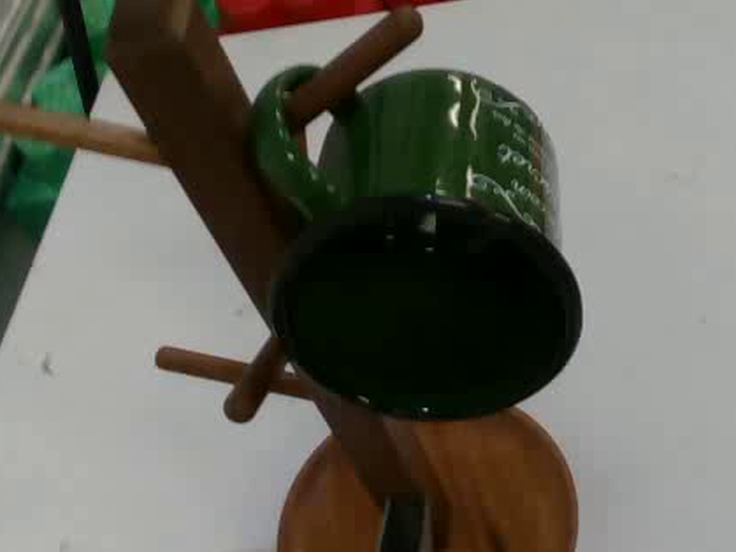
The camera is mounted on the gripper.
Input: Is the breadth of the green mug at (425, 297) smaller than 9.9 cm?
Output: Yes
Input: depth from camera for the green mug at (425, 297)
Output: 323 mm
